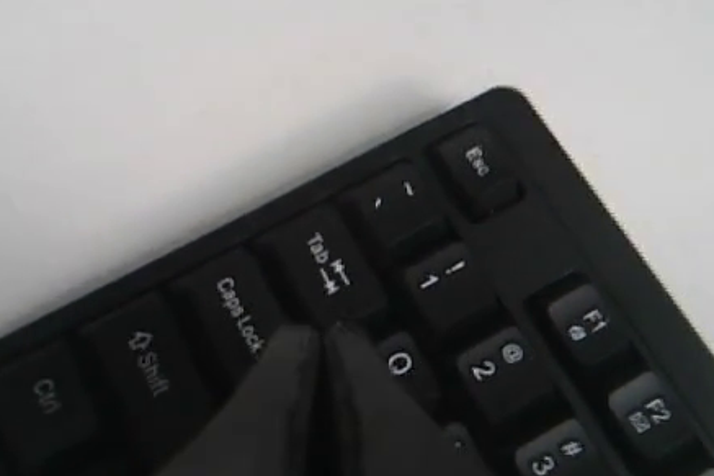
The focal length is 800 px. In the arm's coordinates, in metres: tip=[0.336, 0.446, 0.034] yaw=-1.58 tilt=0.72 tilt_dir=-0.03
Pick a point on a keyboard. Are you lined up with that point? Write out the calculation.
Keyboard: at (461, 239)
Spot straight below the gripper: (307, 447)
Error right in the image ≈ 0.030 m
Error up in the image ≈ 0.038 m
Image right, in the arm's axes = (cos(yaw), sin(yaw)) = (cos(-1.58), sin(-1.58)) = (-0.009, -1.000)
Image up, in the arm's axes = (-sin(yaw), cos(yaw)) = (1.000, -0.009)
Move = error right · image right + error up · image up = 0.030 · (-0.009, -1.000) + 0.038 · (1.000, -0.009) = (0.038, -0.030) m
New position = tip + move = (0.336, 0.446) + (0.038, -0.030) = (0.374, 0.416) m
Length of the move = √(0.038² + (-0.030)²) = 0.048 m
Lined up (within 0.02 m)? 0.048 ≥ 0.02, so no
